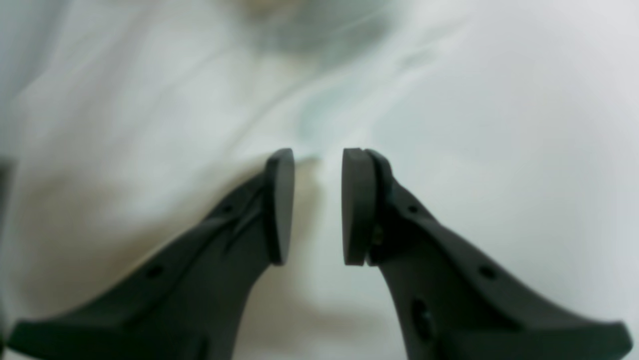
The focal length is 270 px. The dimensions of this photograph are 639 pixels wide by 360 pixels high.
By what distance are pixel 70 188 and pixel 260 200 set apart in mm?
191

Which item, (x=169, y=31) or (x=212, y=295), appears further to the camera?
(x=169, y=31)

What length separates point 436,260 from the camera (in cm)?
6.7

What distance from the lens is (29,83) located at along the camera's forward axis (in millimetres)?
226

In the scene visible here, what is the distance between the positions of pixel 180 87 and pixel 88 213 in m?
0.108

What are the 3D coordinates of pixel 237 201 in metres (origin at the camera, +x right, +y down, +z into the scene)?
(-0.028, 0.006, 0.088)

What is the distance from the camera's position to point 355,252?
96mm

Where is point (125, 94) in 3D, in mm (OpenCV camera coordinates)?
(-142, -63, 192)

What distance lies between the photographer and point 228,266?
7.5 centimetres

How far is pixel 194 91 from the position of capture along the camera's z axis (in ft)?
0.576

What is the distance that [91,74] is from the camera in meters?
0.205

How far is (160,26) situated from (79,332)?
0.220 meters

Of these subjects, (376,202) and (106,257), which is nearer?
(376,202)

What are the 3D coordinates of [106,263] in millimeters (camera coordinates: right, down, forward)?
(-142, 52, 174)

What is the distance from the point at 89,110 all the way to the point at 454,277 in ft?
0.845

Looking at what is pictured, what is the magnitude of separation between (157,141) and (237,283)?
0.461 ft

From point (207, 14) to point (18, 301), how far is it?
0.242 m

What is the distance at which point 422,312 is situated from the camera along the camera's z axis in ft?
0.244

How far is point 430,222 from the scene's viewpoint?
7.7 cm

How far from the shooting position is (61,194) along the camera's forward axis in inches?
7.66

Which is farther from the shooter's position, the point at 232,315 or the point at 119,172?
the point at 119,172
